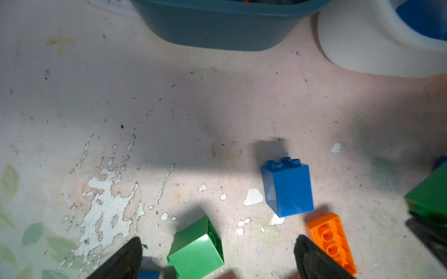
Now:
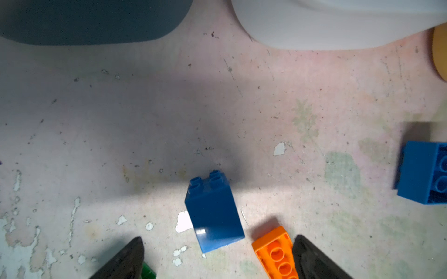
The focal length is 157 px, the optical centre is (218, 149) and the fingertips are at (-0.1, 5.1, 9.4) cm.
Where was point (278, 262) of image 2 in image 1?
[327, 243]
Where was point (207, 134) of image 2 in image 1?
[281, 128]
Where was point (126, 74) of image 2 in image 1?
[229, 73]
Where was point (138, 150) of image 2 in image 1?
[226, 132]
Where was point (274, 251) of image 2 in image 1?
[325, 234]
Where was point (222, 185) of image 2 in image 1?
[300, 165]
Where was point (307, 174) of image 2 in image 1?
[356, 172]
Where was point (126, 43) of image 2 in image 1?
[234, 51]
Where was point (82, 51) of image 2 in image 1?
[200, 52]
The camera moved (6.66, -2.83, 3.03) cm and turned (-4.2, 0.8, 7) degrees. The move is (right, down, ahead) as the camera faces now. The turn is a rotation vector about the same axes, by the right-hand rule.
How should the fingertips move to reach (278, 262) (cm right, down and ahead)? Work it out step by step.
Same point in image 1: (327, 243)
Lens distortion: small
With the camera's turn undone = (327, 243) rotated by (4.2, -0.8, -7) degrees = (329, 214)
Parallax in x = 329 - 278 = 51 px
Pixels from centre = 329 - 218 = 111 px
Depth = (focal length * move right - pixels from centre * move ahead) / parallax = (157 * 6.66 - 111 * 3.03) / 51 = (1045.62 - 336.33) / 51 = 709.29 / 51 = 13.9 cm
Right of the camera: about 5.4 cm
Down from the camera: about 9.3 cm
From the fingertips = (right, down, depth) - fingertips = (5.4, 9.3, 13.9) - (-0.1, 5.1, 9.4) = (5.5, 4.2, 4.5) cm
Between the fingers? no
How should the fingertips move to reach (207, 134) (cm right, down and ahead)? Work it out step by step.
Same point in image 1: (281, 128)
Lens distortion: small
With the camera's turn undone = (281, 128) rotated by (4.2, -0.8, -7) degrees = (276, 109)
Parallax in x = 276 - 207 = 69 px
Pixels from centre = 276 - 218 = 58 px
Depth = (focal length * move right - pixels from centre * move ahead) / parallax = (157 * 6.66 - 58 * 3.03) / 69 = (1045.62 - 175.74) / 69 = 869.88 / 69 = 12.6 cm
Right of the camera = (x - centre x) * depth / focal length = (207 - 218) * 12.6 / 157 = -0.9 cm
Down from the camera = (y - centre y) * depth / focal length = (134 - 149) * 12.6 / 157 = -1.2 cm
From the fingertips = (right, down, depth) - fingertips = (-0.9, -1.2, 12.6) - (-0.1, 5.1, 9.4) = (-0.8, -6.3, 3.2) cm
Between the fingers? no
